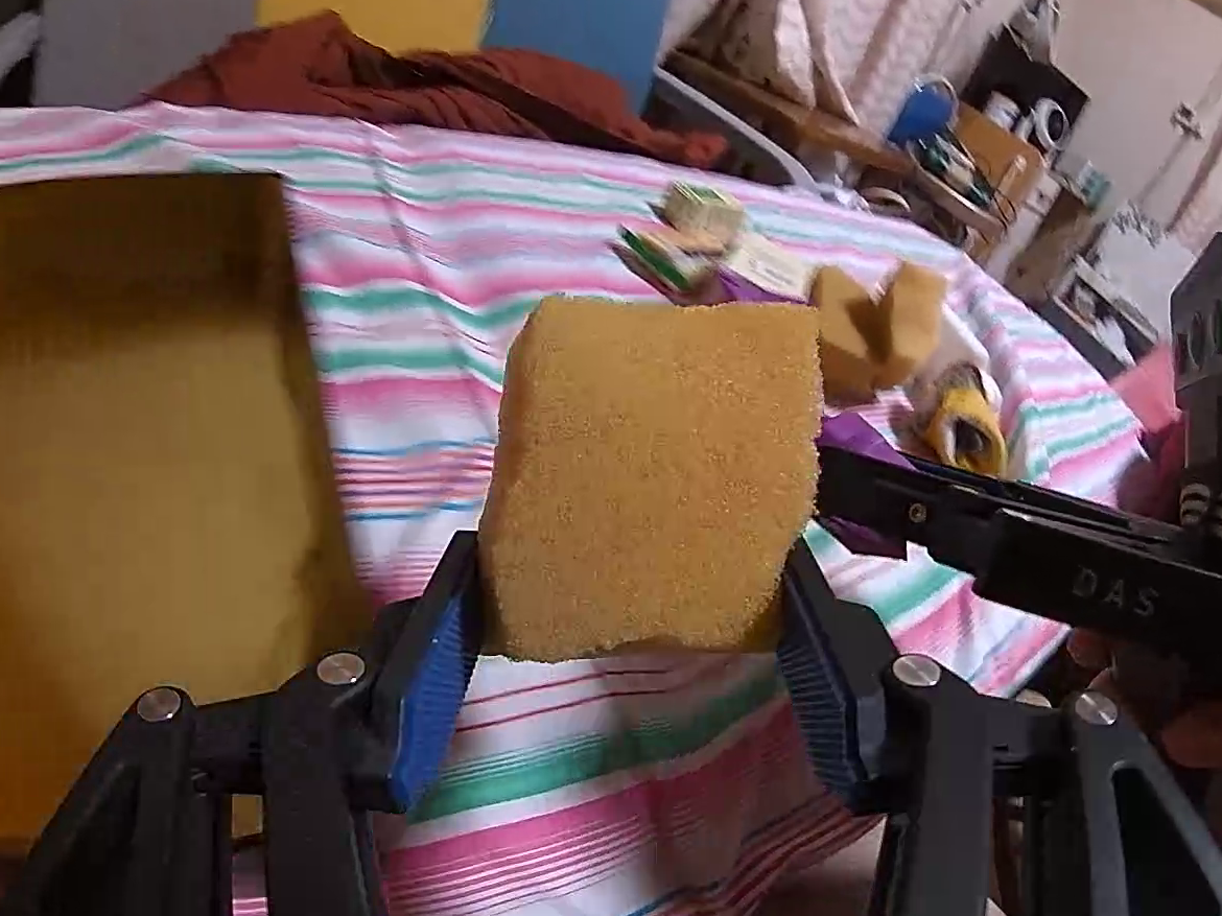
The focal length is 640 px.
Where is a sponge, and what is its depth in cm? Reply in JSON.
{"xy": [649, 503], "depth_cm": 10.0}
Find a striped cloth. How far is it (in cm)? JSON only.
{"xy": [614, 811], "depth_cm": 14.9}
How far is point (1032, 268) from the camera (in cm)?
244.3
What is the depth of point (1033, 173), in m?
1.968
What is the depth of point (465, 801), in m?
0.137
